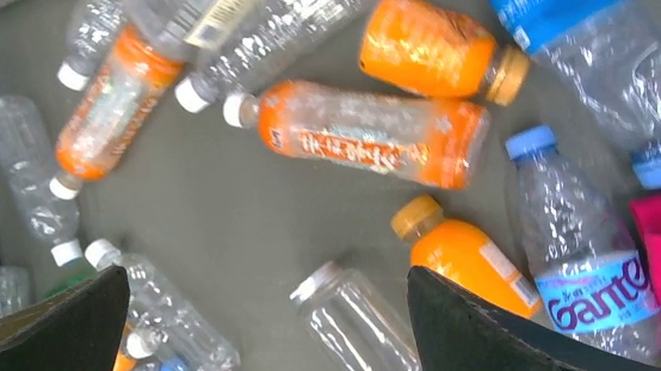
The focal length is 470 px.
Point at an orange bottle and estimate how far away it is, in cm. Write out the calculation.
Pixel: (426, 49)
Edges: (367, 29), (521, 82)
Apparent span = √((521 - 367)² + (82 - 29)²) = 163 px
Physical span ≈ 11.4 cm
Depth = focal length × physical span / apparent span = 470 × 11.4 / 163 = 32.9 cm
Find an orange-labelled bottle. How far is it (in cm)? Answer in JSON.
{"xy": [452, 248], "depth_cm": 34.1}
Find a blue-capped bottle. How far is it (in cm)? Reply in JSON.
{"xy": [593, 284], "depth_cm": 29.3}
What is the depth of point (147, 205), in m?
0.530
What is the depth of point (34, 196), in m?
0.536
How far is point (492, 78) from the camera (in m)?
0.327
